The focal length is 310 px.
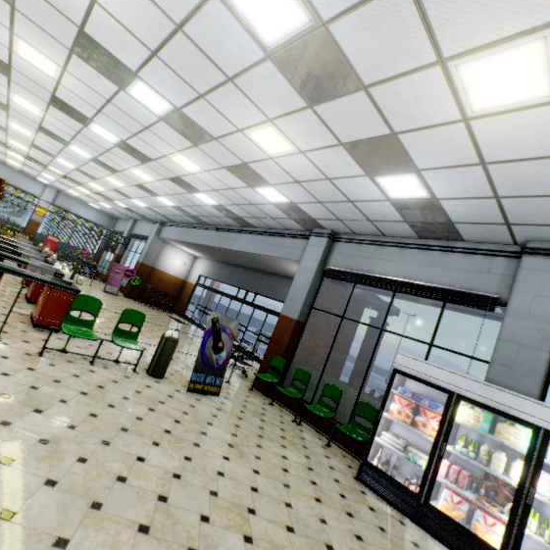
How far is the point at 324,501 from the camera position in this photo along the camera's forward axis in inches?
166

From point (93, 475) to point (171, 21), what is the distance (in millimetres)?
5259

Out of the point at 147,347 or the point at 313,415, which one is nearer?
the point at 313,415

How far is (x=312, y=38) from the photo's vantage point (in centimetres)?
351

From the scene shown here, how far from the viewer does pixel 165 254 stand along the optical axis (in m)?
19.3

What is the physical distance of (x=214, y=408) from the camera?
5.95 metres

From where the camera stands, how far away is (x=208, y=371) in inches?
259

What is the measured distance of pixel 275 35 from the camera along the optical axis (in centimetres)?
364

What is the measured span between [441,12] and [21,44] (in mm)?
7244

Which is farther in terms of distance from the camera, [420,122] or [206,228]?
[206,228]

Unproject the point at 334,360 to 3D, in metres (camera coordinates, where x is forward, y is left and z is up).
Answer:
(10.69, -1.99, -2.88)

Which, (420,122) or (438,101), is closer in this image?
(438,101)

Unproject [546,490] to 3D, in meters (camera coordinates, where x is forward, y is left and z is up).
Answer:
(4.10, -3.39, -2.71)

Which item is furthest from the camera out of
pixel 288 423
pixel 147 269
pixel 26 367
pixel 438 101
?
pixel 147 269

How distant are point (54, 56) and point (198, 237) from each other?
958 centimetres

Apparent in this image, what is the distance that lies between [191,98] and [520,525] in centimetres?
776

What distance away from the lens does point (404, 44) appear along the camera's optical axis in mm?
3218

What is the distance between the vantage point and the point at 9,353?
460cm

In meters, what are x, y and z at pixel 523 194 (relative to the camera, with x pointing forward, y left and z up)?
(4.74, -3.59, 1.17)

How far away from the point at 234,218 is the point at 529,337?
9250mm

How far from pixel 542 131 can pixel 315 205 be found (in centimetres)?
471

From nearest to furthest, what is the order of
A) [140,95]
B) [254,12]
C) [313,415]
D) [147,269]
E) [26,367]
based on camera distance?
[254,12] → [26,367] → [140,95] → [313,415] → [147,269]

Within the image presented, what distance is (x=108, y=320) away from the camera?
984 cm
